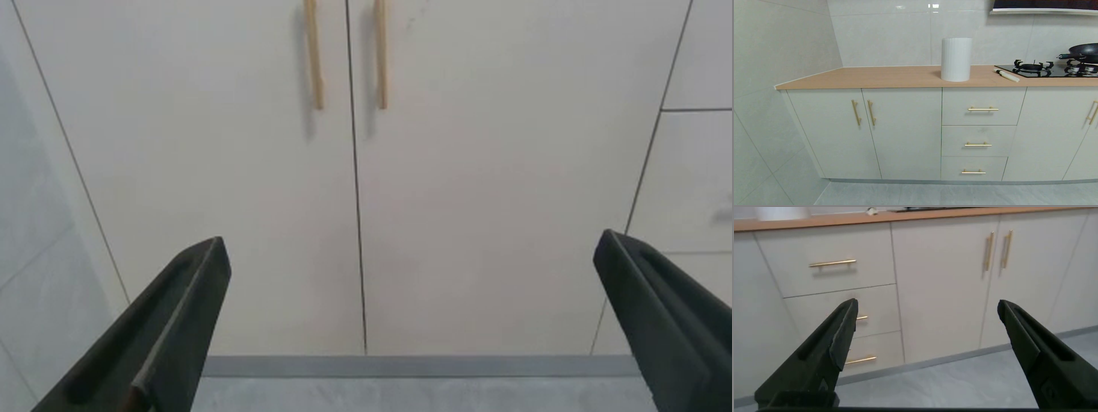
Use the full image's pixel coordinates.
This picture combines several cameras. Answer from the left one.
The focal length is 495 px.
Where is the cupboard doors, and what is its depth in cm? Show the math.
Pixel: (343, 146)
Endpoints: (85, 179), (352, 166)
Apparent size = √((352 - 85)² + (179 - 166)²) = 267 px
Actual size ≈ 39.0 cm
Depth = focal length · actual size / apparent size = 495 · 39.0 / 267 = 72.3 cm
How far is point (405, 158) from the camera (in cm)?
70.3
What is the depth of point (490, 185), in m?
0.727
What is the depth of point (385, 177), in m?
0.721
